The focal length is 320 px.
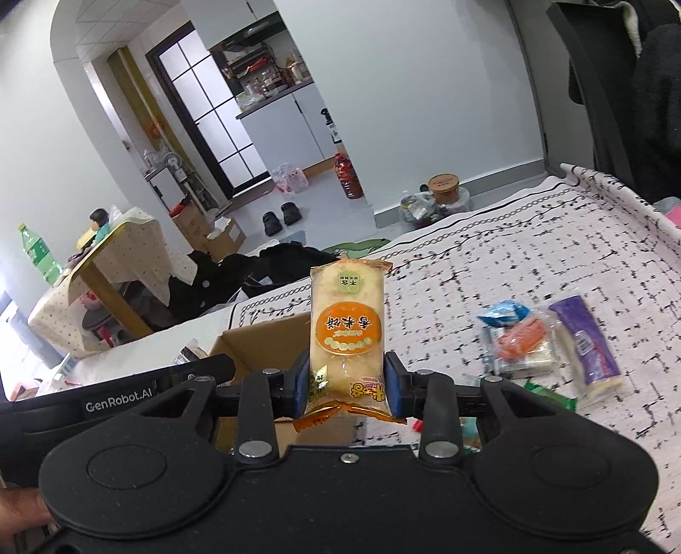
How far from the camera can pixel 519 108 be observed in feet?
3.80

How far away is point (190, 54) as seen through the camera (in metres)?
2.23

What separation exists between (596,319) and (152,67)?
146.20 inches

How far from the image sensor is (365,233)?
156.9 centimetres

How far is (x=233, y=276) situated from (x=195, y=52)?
2.49m

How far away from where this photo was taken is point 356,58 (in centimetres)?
107.9

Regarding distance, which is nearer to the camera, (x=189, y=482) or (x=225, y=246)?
(x=189, y=482)

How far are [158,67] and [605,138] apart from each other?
3578 mm

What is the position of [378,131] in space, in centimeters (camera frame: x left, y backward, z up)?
(-12.7, -129.2, 65.8)

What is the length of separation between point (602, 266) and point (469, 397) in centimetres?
35.6

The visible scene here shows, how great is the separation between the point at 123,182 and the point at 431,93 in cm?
163.8

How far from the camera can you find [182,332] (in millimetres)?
634

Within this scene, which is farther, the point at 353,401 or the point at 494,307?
the point at 494,307

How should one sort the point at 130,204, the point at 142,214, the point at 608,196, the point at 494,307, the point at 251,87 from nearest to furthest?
the point at 494,307 < the point at 608,196 < the point at 142,214 < the point at 130,204 < the point at 251,87

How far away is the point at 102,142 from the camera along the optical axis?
48.46 inches

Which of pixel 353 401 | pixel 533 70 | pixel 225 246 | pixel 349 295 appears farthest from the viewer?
pixel 225 246

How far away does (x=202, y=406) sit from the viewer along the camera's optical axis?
72mm

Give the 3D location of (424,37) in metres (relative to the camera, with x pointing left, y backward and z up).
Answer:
(-0.309, -1.002, 1.001)

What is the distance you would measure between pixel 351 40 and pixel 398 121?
1.373ft

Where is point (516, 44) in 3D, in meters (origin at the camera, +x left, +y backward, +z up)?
(-0.735, -0.961, 1.037)

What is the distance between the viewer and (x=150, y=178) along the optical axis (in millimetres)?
2347

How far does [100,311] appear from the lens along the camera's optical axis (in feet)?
4.21

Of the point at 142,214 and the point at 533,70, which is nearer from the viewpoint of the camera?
the point at 142,214
